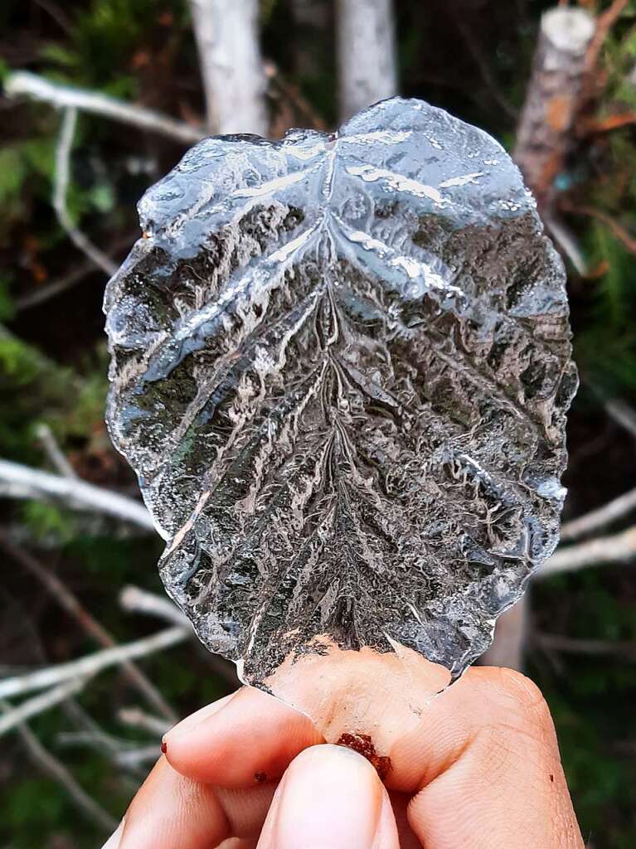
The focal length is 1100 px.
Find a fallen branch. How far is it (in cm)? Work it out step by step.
Pixel: (99, 106)
Opposite edges: (6, 79), (203, 137)
Apparent span = √((203 - 6)² + (137 - 79)²) = 205 px
True span ≈ 14.5 cm
Depth = focal length × true span / apparent span = 1100 × 14.5 / 205 = 77.8 cm
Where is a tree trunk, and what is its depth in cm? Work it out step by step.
Pixel: (553, 98)
Opposite edges: (539, 208), (570, 7)
Apparent span = √((570 - 539)² + (208 - 7)²) = 203 px
True span ≈ 12.6 cm
Depth = focal length × true span / apparent span = 1100 × 12.6 / 203 = 68.3 cm
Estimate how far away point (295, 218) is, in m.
0.421
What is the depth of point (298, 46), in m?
0.915
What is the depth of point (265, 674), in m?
0.478
